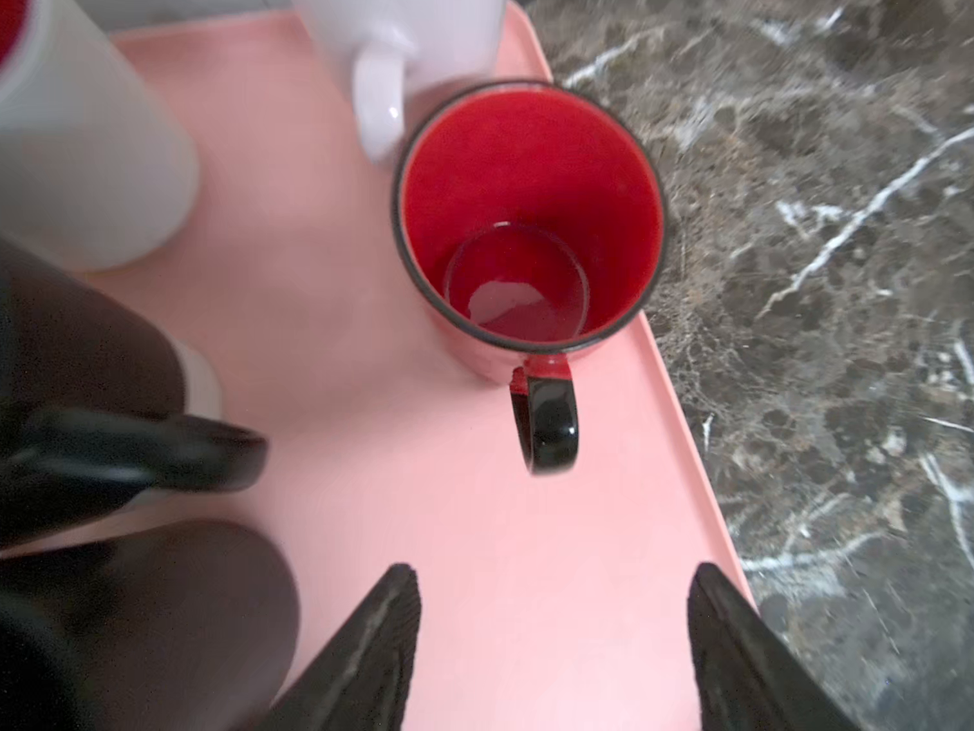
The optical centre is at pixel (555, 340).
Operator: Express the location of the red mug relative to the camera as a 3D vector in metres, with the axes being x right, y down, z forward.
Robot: (-0.012, -0.055, 0.215)
